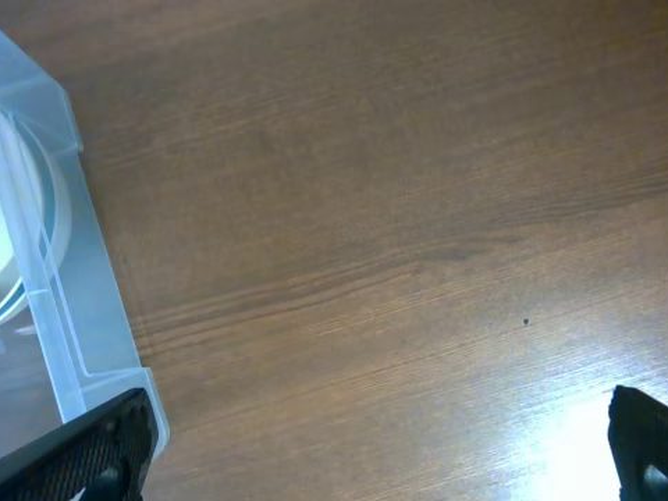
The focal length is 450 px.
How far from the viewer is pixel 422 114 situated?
0.41 metres

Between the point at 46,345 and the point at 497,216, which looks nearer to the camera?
the point at 46,345

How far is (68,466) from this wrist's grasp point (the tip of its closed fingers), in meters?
0.05

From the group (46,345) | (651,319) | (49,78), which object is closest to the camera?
(46,345)

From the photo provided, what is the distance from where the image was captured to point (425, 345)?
15.51 inches

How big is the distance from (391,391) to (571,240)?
212 mm

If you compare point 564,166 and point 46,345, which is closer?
point 46,345

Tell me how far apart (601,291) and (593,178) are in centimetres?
10.4

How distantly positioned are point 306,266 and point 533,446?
0.833 feet

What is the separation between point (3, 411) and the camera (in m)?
0.41

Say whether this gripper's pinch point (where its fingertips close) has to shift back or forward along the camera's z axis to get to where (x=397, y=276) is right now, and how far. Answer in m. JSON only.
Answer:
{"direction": "forward", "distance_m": 0.307}

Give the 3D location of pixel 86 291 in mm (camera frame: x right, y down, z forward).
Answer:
(-206, 34, 395)

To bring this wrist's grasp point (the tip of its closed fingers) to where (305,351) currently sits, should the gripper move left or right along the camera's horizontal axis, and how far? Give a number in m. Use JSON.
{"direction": "left", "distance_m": 0.032}

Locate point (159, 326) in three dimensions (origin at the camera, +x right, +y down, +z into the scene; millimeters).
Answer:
(-152, 67, 410)

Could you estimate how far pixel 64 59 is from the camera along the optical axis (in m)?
0.44

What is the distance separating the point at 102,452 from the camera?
0.08 metres

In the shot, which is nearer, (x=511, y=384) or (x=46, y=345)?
(x=46, y=345)

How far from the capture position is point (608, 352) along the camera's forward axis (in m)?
0.38

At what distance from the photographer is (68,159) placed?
0.41 meters

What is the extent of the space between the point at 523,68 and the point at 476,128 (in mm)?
76

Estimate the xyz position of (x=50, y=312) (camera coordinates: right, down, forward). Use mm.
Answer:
(-170, 37, 286)

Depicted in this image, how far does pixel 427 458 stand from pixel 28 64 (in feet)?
1.52

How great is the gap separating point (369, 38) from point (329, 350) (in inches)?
11.49

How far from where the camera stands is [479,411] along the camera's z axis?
0.39 m

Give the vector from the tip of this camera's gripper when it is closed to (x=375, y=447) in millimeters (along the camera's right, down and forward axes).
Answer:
(28, 136, 294)

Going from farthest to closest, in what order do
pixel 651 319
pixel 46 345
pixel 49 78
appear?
1. pixel 49 78
2. pixel 651 319
3. pixel 46 345

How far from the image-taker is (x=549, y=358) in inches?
15.18
